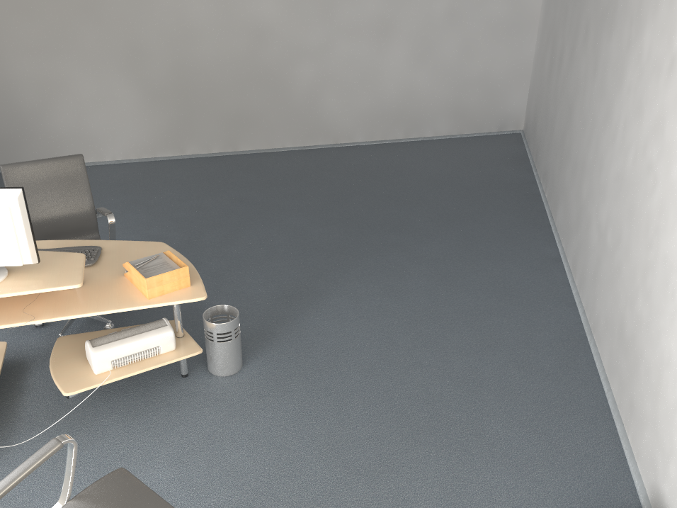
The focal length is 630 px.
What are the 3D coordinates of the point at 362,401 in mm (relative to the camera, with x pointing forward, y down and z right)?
(3530, 829, 134)

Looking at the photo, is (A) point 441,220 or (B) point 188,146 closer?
(A) point 441,220

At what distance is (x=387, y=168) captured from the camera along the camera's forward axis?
7151 mm

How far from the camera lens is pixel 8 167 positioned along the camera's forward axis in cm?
388

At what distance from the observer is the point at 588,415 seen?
344 centimetres

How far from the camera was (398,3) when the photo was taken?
735cm

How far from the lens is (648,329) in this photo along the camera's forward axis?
10.2 ft

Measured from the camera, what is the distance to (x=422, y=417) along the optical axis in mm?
3415

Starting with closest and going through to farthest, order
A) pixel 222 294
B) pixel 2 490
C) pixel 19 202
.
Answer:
pixel 2 490 < pixel 19 202 < pixel 222 294

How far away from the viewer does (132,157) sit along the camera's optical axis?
284 inches

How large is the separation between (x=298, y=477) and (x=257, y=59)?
17.5ft

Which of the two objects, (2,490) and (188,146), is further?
(188,146)

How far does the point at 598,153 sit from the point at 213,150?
453 centimetres

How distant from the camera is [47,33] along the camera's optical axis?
21.1 feet

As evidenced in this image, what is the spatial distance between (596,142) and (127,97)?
491cm

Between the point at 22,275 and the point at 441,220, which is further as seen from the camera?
the point at 441,220

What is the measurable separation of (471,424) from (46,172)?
118 inches

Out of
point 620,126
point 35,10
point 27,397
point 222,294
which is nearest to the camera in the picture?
point 27,397

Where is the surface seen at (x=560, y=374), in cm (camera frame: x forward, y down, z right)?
(377, 73, 134)

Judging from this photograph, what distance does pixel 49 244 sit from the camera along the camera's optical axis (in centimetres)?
361

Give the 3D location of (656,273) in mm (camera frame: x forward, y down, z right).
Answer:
(3051, 93, 1555)

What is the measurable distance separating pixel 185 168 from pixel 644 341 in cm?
527

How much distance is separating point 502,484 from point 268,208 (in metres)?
3.70
